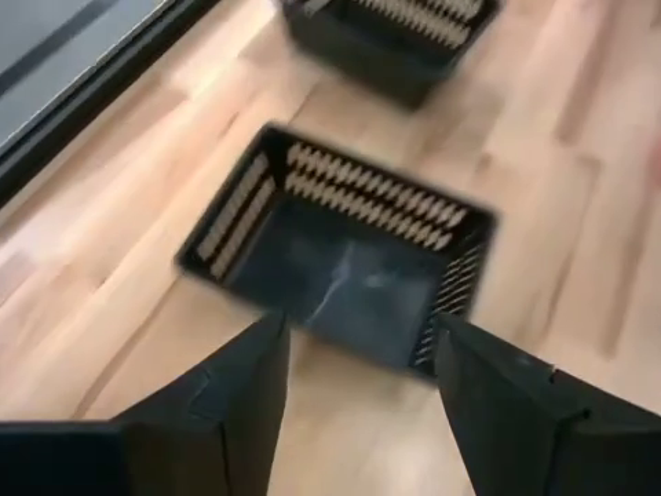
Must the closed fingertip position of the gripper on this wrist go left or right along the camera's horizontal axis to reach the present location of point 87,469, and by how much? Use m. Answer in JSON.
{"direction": "left", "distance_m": 0.028}

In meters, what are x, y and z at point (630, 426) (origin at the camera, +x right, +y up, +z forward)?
(0.038, -0.023, 0.057)

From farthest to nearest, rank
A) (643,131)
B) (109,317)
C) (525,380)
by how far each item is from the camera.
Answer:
(643,131)
(109,317)
(525,380)

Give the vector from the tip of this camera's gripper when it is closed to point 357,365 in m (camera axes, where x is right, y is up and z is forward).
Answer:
(0.009, -0.052, 0.162)

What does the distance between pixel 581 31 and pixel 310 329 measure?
0.39 m

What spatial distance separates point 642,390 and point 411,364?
0.480 ft

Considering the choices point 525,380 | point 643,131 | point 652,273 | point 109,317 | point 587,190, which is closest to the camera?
point 525,380

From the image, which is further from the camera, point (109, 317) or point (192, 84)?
point (192, 84)

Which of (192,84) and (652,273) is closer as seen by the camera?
(652,273)

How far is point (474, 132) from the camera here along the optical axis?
35.9 cm

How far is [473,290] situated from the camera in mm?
243

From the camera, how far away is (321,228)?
30.8 cm

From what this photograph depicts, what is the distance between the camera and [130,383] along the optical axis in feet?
0.84

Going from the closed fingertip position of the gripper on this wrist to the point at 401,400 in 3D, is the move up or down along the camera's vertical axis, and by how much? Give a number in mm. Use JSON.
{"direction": "down", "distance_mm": 70}

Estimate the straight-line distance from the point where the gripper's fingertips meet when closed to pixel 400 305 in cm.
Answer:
18.4

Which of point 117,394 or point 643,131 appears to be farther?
point 643,131

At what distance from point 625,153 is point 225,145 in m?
0.32

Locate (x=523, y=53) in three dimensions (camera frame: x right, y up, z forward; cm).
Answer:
(17.4, 17.6, 40.4)

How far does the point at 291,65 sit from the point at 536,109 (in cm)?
20.9

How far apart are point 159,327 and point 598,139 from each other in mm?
363

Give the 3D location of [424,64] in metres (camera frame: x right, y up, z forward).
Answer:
(0.081, 0.158, 0.386)

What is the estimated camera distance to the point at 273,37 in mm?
391

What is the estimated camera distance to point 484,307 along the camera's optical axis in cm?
29.4

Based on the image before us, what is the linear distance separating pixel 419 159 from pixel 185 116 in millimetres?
185

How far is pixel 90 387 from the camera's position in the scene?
0.26 meters

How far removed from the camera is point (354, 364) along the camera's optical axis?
0.27 meters

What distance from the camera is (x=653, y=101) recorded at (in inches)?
15.29
